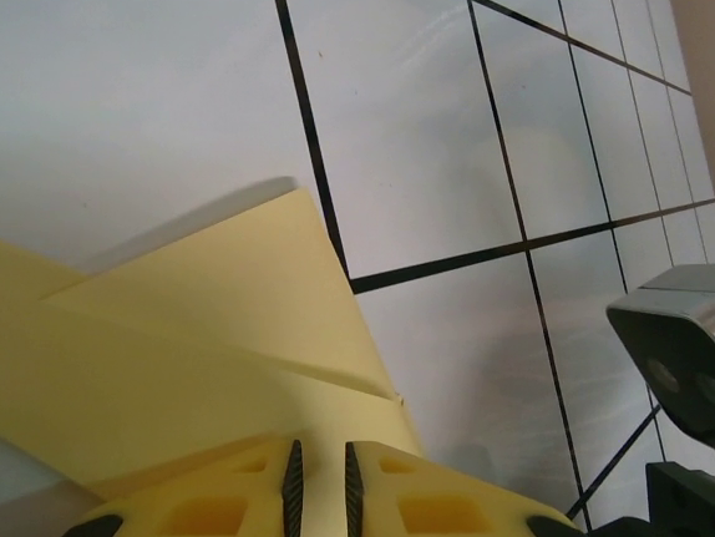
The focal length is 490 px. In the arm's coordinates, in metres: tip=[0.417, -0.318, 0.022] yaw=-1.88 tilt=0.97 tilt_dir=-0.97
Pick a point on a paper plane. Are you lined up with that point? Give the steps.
Paper plane: pixel (170, 343)
Going straight down, the gripper lands at: (285, 458)
Error right in the image ≈ -0.027 m
Error up in the image ≈ 0.022 m
Image right, in the arm's axes = (cos(yaw), sin(yaw)) = (cos(-1.88), sin(-1.88)) = (-0.304, -0.953)
Image up, in the arm's axes = (-sin(yaw), cos(yaw)) = (0.953, -0.304)
Move = error right * image right + error up * image up = -0.027 * (-0.304, -0.953) + 0.022 * (0.953, -0.304) = (0.029, 0.019) m
New position = tip + move = (0.417, -0.318) + (0.029, 0.019) = (0.446, -0.299) m
Distance to move = sqrt(0.029^2 + 0.019^2) = 0.035 m
Lined up (within 0.02 m)? 0.035 >= 0.02, so no
